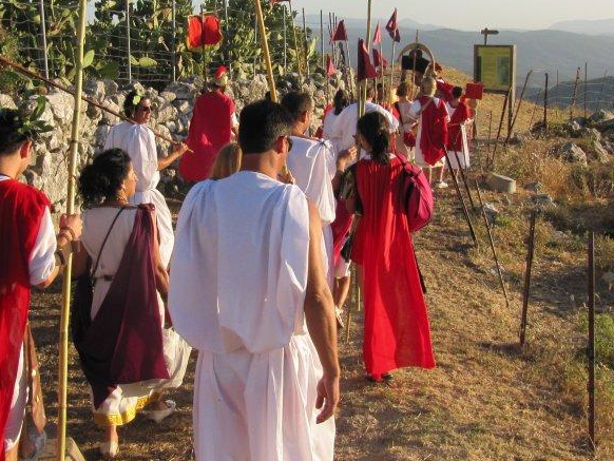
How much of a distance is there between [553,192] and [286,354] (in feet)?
34.7

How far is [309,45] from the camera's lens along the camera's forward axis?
69.8ft

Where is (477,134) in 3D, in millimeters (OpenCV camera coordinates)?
(4336, -2468, 19419)

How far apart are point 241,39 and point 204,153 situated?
8671mm

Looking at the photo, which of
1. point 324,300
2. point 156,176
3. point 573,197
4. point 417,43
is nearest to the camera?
point 324,300

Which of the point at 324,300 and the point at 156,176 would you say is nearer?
the point at 324,300

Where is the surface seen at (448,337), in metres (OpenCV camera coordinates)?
(1.17, 0.87, 6.42)

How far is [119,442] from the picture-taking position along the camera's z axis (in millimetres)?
4489

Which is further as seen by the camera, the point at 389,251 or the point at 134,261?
the point at 389,251

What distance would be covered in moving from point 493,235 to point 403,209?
506 cm

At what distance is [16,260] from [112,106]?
22.9 ft

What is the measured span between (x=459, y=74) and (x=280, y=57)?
710 inches

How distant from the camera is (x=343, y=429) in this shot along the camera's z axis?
15.7ft

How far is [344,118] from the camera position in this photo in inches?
286

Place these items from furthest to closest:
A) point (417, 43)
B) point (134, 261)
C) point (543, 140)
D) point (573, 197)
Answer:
point (543, 140), point (573, 197), point (417, 43), point (134, 261)

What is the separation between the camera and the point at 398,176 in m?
4.97

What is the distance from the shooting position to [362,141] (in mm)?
5101

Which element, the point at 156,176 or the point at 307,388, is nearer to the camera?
the point at 307,388

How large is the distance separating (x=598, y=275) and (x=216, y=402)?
23.2ft

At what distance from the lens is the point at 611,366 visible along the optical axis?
6.41 meters

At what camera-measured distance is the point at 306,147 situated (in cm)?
555

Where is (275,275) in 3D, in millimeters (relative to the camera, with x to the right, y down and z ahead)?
(-115, 162, 2754)

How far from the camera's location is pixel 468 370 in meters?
5.78
